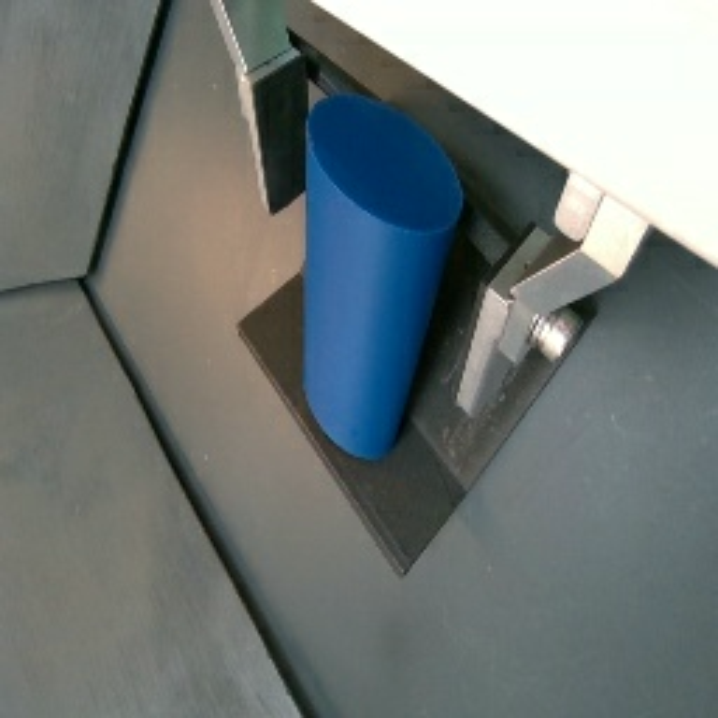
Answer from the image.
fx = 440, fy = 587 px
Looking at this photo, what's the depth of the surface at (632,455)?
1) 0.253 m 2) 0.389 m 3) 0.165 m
3)

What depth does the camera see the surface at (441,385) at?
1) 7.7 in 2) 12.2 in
1)

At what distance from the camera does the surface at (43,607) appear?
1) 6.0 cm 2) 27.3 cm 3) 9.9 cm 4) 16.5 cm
2)

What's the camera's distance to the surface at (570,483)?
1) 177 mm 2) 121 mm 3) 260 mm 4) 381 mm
1)

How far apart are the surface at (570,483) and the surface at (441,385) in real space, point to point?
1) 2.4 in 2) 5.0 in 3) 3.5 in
1)

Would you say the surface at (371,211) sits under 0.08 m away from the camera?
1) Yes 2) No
2)

